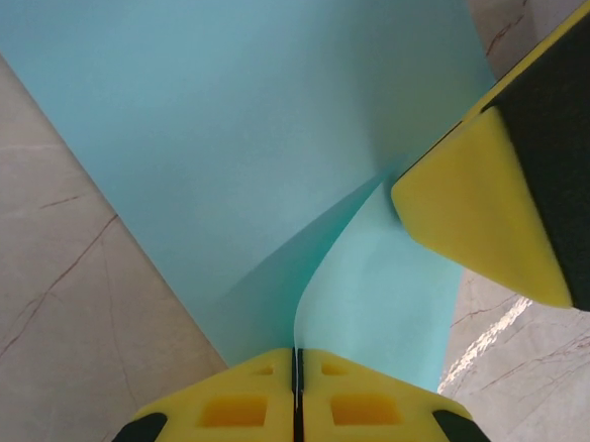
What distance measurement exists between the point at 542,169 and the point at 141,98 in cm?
7.1

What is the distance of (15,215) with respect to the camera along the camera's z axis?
7.3 cm

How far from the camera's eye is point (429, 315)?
0.345ft

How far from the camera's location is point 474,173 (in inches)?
2.59

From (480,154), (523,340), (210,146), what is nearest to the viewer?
(480,154)

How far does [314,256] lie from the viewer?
9.3cm

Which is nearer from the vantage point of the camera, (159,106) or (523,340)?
(159,106)

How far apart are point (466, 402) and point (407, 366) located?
2.6 cm

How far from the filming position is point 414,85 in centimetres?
9.7

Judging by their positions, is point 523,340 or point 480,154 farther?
point 523,340

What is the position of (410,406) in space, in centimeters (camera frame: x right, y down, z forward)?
(1.9, 3.0, 6.4)

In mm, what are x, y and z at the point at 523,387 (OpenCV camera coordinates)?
(70, 51, 121)

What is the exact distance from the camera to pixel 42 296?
3.01 inches

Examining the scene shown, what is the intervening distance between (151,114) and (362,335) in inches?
2.77

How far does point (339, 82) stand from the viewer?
0.091m

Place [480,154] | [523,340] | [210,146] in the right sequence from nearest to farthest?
[480,154]
[210,146]
[523,340]

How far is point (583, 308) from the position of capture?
2.42 inches

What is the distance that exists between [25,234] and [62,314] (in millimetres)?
17

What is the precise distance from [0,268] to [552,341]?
0.147 metres

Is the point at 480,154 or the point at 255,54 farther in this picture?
the point at 255,54

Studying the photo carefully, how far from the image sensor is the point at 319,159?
9.1cm

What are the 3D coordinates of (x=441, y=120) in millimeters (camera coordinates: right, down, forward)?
(37, -26, 101)

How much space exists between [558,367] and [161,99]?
139 millimetres
